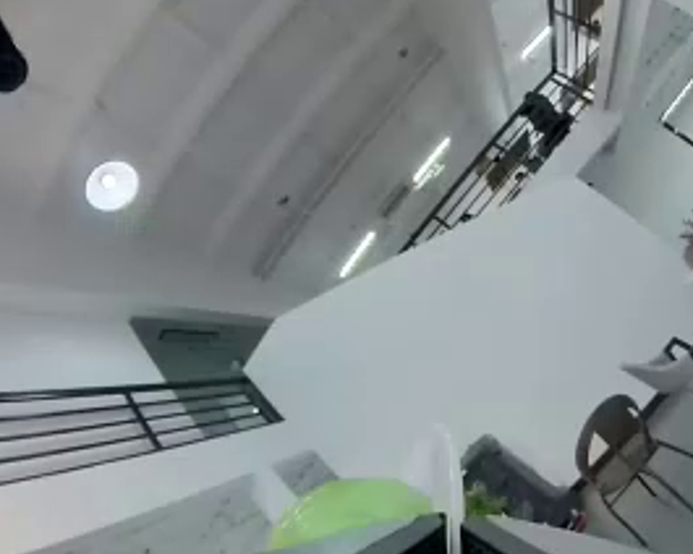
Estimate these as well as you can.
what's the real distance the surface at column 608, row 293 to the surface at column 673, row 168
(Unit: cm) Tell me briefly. About 391 cm, straight-line.
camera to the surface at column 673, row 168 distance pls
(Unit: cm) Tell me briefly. 488 cm or so.
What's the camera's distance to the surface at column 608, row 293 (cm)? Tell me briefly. Estimated at 300 cm.
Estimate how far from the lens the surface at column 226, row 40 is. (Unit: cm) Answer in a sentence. It's roughly 490 cm from the lens.
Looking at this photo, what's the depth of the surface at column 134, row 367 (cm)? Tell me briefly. Estimated at 458 cm.
